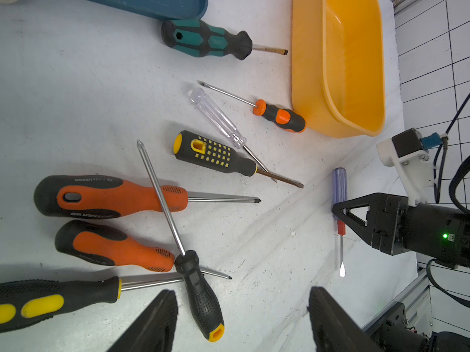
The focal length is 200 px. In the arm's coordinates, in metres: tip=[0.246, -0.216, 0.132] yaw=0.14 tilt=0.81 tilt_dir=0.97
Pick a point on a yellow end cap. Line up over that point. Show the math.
Yellow end cap: at (178, 139)
Going straight down, the gripper lands at: (169, 251)
Offset right in the picture ≈ 0.002 m
Offset up in the picture ≈ 0.095 m
Picture right, in the arm's axes = (cos(yaw), sin(yaw)) = (cos(0.14), sin(0.14)) = (0.990, 0.140)
Picture up, in the arm's axes = (-sin(yaw), cos(yaw)) = (-0.140, 0.990)
Move = offset right · picture right + offset up · picture up = 0.002 · (0.990, 0.140) + 0.095 · (-0.140, 0.990) = (-0.011, 0.094) m
New position = tip + move = (0.246, -0.216) + (-0.011, 0.094) = (0.235, -0.122) m
Distance to move = √((-0.011)² + 0.094²) = 0.095 m
Lined up before moving (within 0.02 m)? 0.095 ≥ 0.02, so no
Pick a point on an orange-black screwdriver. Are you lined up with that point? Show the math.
Orange-black screwdriver: at (284, 118)
Going straight down, the gripper lands at: (169, 251)
Offset right in the picture ≈ 0.137 m
Offset up in the picture ≈ 0.140 m
Picture right, in the arm's axes = (cos(yaw), sin(yaw)) = (cos(0.14), sin(0.14)) = (0.990, 0.140)
Picture up, in the arm's axes = (-sin(yaw), cos(yaw)) = (-0.140, 0.990)
Move = offset right · picture right + offset up · picture up = 0.137 · (0.990, 0.140) + 0.140 · (-0.140, 0.990) = (0.116, 0.158) m
New position = tip + move = (0.246, -0.216) + (0.116, 0.158) = (0.362, -0.058) m
Distance to move = √(0.116² + 0.158²) = 0.196 m
Lined up (within 0.02 m)? 0.196 ≥ 0.02, so no
